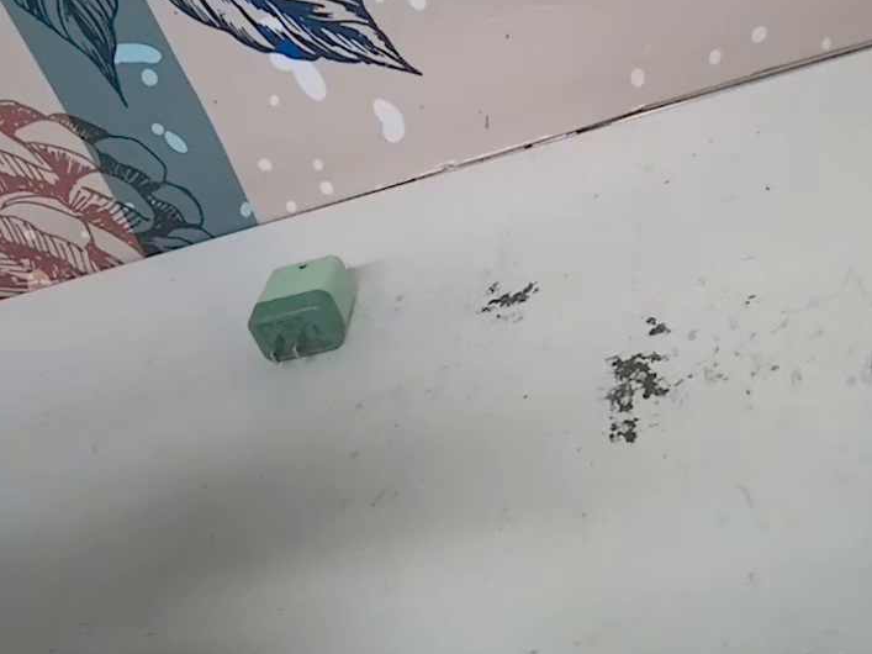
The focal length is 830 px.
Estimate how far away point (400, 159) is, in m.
0.56
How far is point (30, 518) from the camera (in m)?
0.38
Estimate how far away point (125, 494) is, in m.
0.37
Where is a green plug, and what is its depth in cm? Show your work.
Location: (300, 317)
Endpoints: (250, 321), (355, 297)
Size in the image = sqrt((355 - 250)^2 + (321 - 297)^2) = 108 px
Real size ≈ 5.1 cm
Distance from the camera = focal length * real size / size in the image = 830 * 5.1 / 108 = 39.2 cm
